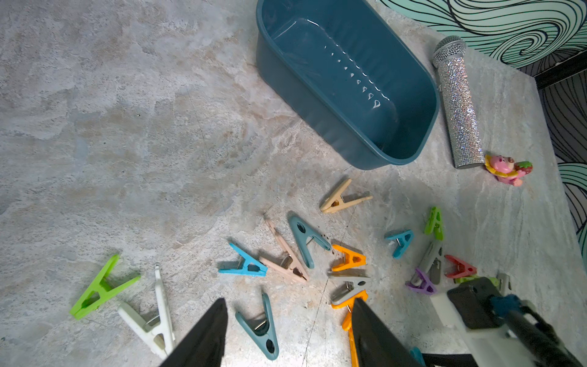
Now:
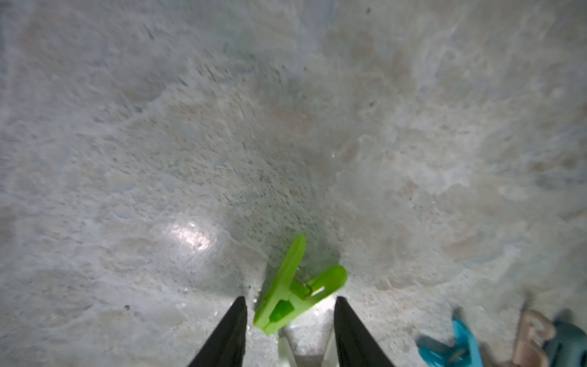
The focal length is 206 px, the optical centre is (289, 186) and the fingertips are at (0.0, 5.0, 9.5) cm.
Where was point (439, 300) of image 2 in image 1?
[215, 239]
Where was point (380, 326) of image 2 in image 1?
[189, 269]
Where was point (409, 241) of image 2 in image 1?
[178, 217]
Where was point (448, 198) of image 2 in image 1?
[186, 190]
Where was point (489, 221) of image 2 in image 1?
[214, 191]
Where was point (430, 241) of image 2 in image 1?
[189, 212]
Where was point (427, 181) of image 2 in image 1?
[170, 188]
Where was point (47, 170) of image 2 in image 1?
out of view
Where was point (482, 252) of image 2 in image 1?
[222, 205]
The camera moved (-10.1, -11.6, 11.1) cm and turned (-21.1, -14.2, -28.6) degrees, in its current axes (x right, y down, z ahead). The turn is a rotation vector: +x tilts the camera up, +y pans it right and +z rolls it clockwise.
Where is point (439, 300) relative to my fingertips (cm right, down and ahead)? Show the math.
In image 1: (215, 239)
Lens distortion: small
Corrected for the turn = (215, 239) rotated by (21.1, 14.2, 28.6) degrees = (271, 137)
Disparity in x = 271 - 439 = -168 px
Pixels from centre = 271 - 289 = -18 px
Depth = (focal length · move right - pixels from centre · move ahead) / disparity = (206 · (-10.1) - (-18) · 11.1) / (-168) = (-2080.6 - (-199.8)) / (-168) = -1880.8 / (-168) = 11.2 cm
Right of the camera ≈ 8.2 cm
Down from the camera ≈ 5.9 cm
Offset = (right, down, depth) - fingertips = (8.2, 5.9, 11.2) - (0.0, 5.0, 9.5) = (8.2, 0.9, 1.7) cm
Would closing now pinch that exact spot? no
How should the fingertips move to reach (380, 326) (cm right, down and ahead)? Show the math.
In image 1: (189, 269)
Lens distortion: small
Corrected for the turn = (189, 269) rotated by (21.1, 14.2, 28.6) degrees = (241, 150)
Disparity in y = 150 - 326 = -176 px
Pixels from centre = 150 - 186 = -36 px
Depth = (focal length · move down - pixels from centre · move ahead) / disparity = (206 · (-11.6) - (-36) · 11.1) / (-176) = (-2389.6 - (-399.6)) / (-176) = -1990 / (-176) = 11.3 cm
Right of the camera ≈ 5.0 cm
Down from the camera ≈ 7.2 cm
Offset = (right, down, depth) - fingertips = (5.0, 7.2, 11.3) - (0.0, 5.0, 9.5) = (5.0, 2.2, 1.8) cm
Would closing now pinch that exact spot? no
